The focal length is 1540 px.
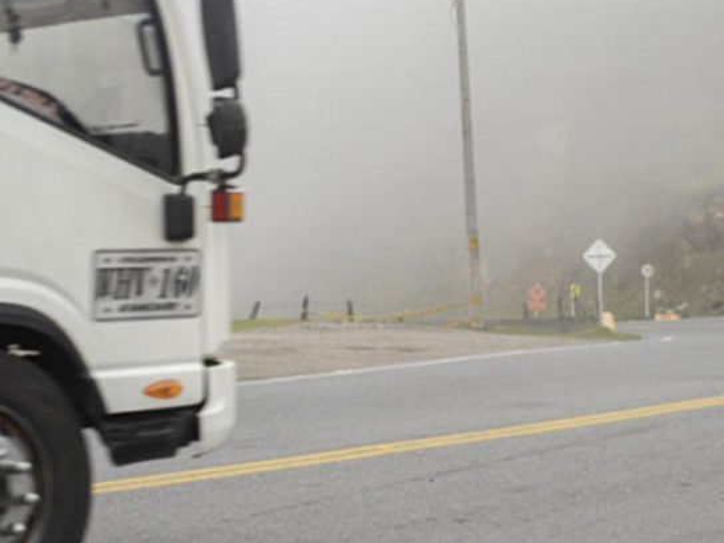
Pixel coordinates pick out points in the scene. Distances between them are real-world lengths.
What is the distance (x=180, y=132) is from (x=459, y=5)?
28843 millimetres

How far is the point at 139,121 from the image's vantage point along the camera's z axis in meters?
6.17

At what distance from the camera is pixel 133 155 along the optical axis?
6.12m

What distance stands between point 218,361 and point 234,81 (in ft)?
3.94

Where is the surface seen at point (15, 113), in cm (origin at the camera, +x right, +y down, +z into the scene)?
(-126, -58, 571)

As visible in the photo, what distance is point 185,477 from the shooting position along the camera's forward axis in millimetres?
9002

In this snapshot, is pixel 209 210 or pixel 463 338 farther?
pixel 463 338

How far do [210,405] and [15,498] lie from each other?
1040mm

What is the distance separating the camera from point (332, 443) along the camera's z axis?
1045cm

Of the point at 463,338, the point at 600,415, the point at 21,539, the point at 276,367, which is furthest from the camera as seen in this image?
the point at 463,338

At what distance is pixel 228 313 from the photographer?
21.2 ft

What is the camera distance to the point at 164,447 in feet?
20.3

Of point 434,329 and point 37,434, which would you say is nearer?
point 37,434

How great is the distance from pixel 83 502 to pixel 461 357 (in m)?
14.8

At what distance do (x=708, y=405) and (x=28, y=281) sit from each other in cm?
783

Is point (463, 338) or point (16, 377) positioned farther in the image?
point (463, 338)

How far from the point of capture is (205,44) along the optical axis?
612 cm

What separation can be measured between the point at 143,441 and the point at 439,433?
4972mm

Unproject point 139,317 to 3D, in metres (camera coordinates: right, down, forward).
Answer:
(-0.87, 0.18, 6.10)

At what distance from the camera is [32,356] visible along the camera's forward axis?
600 cm

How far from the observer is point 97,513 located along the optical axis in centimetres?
794

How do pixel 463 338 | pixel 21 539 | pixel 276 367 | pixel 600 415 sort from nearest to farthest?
pixel 21 539
pixel 600 415
pixel 276 367
pixel 463 338

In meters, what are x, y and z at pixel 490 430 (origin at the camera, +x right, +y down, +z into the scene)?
(0.92, 1.14, 11.00)
